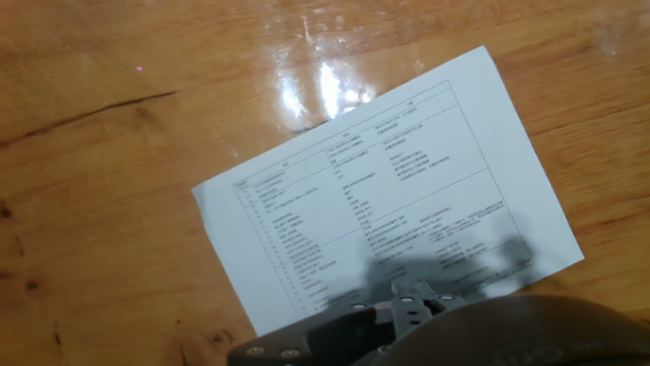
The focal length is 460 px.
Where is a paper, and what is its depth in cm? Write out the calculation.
Pixel: (404, 194)
Edge pixels: (236, 291), (533, 152)
Size in the image = sqrt((533 - 236)^2 + (291 - 152)^2) = 328 px
Real size ≈ 29.9 cm
Distance from the camera = focal length * real size / size in the image = 460 * 29.9 / 328 = 41.9 cm
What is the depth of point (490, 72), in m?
0.410
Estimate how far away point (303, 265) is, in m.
0.425
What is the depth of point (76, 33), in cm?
42.1
